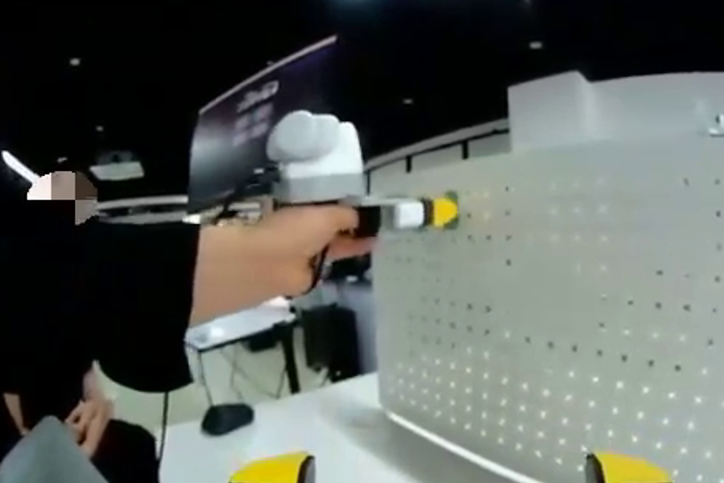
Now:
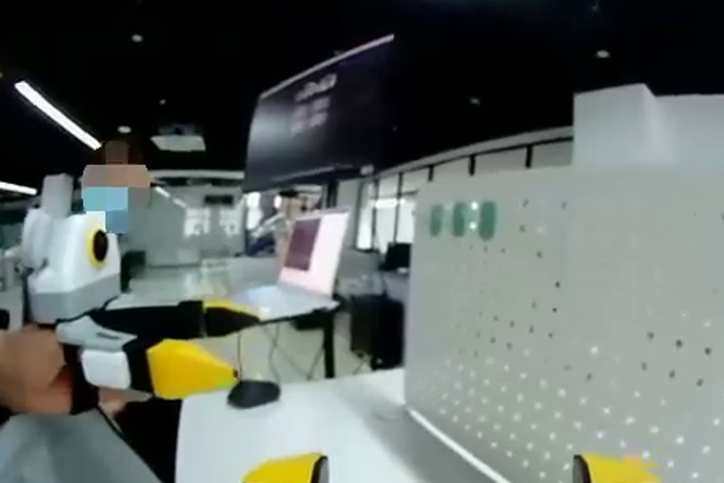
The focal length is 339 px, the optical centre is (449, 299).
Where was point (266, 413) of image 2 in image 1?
[242, 437]
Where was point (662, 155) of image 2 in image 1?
[599, 138]
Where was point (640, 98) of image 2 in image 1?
[574, 84]
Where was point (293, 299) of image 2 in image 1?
[250, 317]
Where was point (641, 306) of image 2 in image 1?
[614, 275]
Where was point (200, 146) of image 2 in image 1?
[139, 172]
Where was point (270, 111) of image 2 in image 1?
[211, 125]
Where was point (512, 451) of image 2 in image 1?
[503, 437]
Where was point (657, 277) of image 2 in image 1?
[627, 246]
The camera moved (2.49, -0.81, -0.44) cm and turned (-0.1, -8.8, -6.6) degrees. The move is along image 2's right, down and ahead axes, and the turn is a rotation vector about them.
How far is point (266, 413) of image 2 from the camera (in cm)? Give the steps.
Same point in image 1: (242, 437)
Lens distortion: too large to triangulate
Estimated depth ≈ 47.1 cm
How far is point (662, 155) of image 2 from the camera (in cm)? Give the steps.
Same point in image 1: (599, 138)
Lens distortion: too large to triangulate
Estimated depth ≈ 215.0 cm
